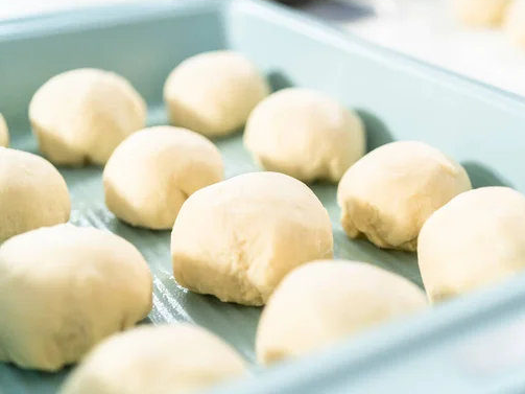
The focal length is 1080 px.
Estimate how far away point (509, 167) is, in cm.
43.0
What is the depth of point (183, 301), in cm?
40.5
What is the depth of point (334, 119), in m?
0.48
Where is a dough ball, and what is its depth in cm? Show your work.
Location: (331, 306)
Opposite edges: (258, 329), (410, 281)
Span in the image = √((410 − 258)² + (329 − 281)²) = 159 px
True span ≈ 4.9 cm
Distance = focal length × true span / span in the image = 1080 × 4.9 / 159 = 33.3 cm
